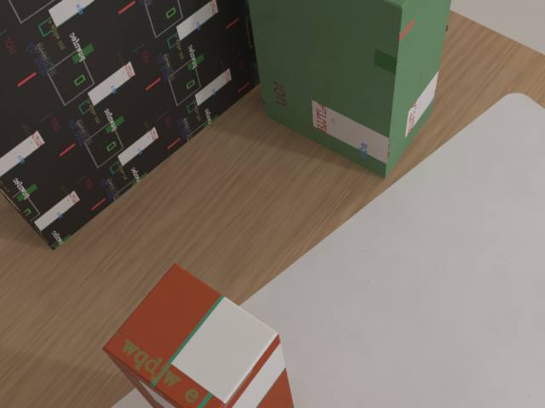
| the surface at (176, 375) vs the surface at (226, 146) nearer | the surface at (176, 375) |
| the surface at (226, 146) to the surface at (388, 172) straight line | 11.2 cm |
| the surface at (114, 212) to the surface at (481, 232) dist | 23.8 cm |
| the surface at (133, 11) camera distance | 40.5 cm |
